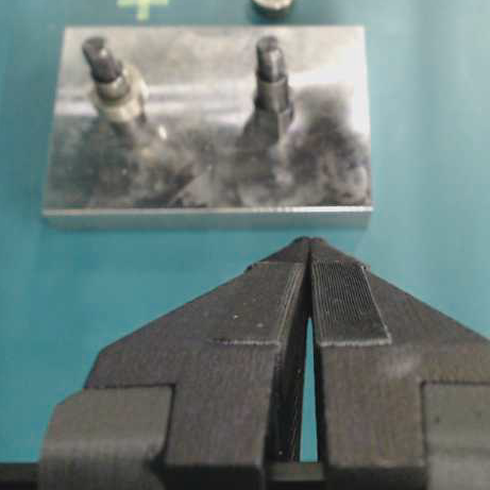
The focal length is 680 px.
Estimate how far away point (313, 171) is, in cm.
30.5
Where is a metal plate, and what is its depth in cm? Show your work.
Position in the image: (201, 173)
Edge pixels: (53, 127), (369, 127)
Size in pixels = 369 - 53 = 316 px
True size ≈ 14.5 cm
Distance = focal length · true size / size in pixels = 680 · 14.5 / 316 = 31.2 cm
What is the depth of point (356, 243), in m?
0.315
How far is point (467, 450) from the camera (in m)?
0.075
